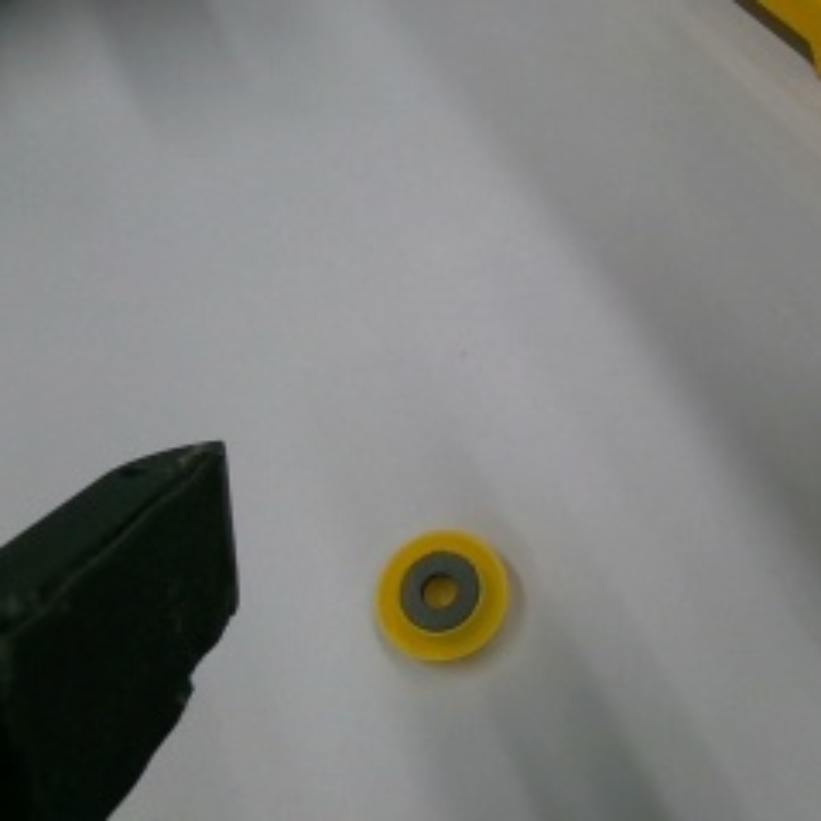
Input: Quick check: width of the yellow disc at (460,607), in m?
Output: 0.030
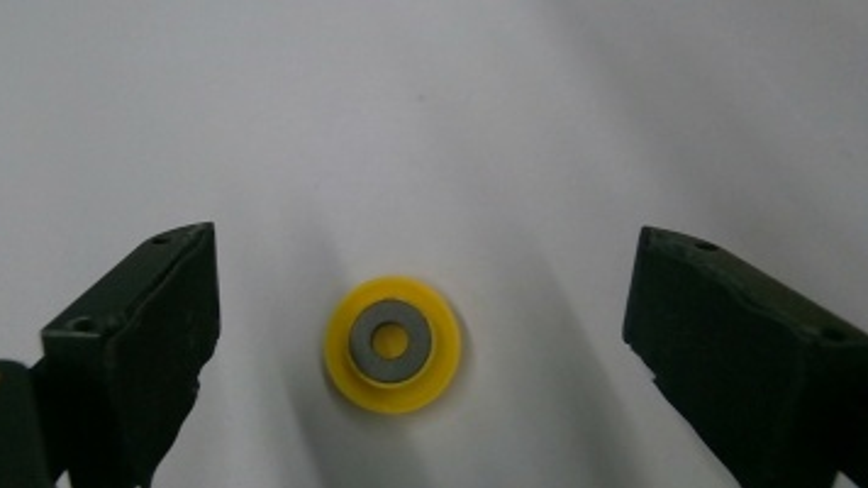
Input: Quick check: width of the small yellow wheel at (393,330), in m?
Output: 0.030
